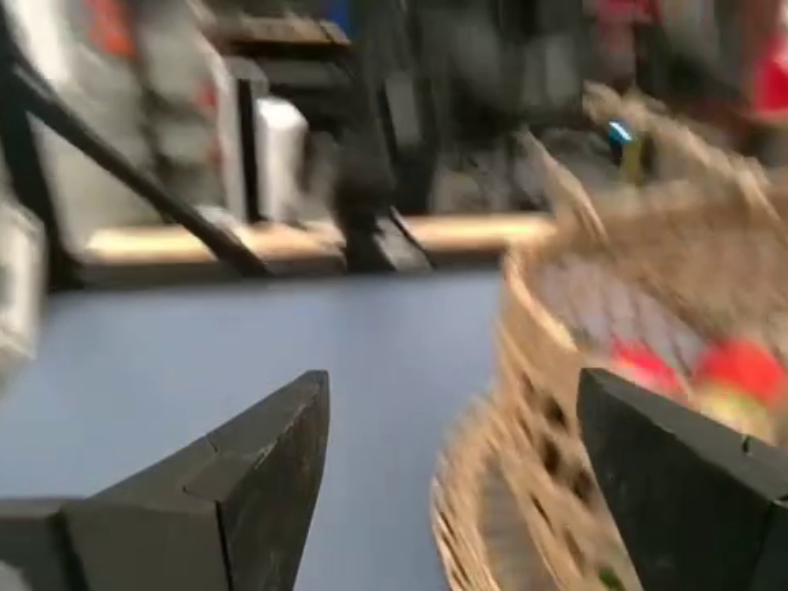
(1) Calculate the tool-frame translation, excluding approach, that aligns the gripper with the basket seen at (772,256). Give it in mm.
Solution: Right by 255 mm / down by 49 mm.
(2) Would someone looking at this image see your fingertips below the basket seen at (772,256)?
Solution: Yes.
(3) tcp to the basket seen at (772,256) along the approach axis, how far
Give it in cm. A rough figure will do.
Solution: 27 cm.
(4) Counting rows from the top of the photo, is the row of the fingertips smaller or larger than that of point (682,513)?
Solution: Smaller.
